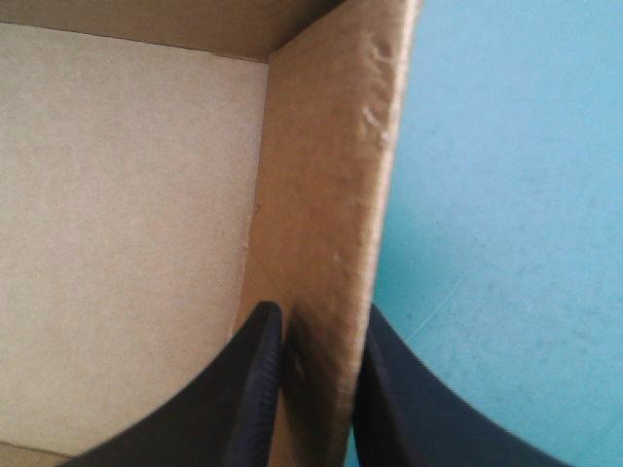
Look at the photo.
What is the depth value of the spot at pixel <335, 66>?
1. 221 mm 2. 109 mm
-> 2
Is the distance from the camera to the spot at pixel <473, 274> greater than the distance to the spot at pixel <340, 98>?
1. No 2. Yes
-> 2
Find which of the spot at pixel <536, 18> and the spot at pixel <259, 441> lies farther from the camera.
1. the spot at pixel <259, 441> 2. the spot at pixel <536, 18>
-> 2
